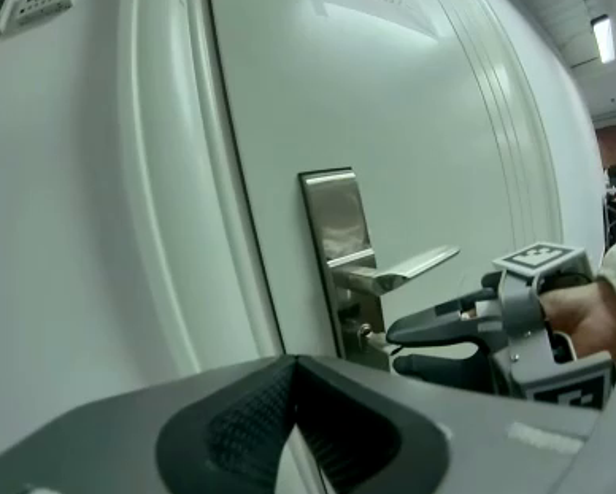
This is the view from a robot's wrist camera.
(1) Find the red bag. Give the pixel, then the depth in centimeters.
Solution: I can't tell, because I don't see any red bag.
(2) How far is the handle seen at [404, 266] away from pixel [507, 286]? Tell me briefly.
Solution: About 9.8 cm.
(3) How far back from the lens is pixel [108, 56]? Tell me briefly.
Solution: It's roughly 15.9 cm from the lens.
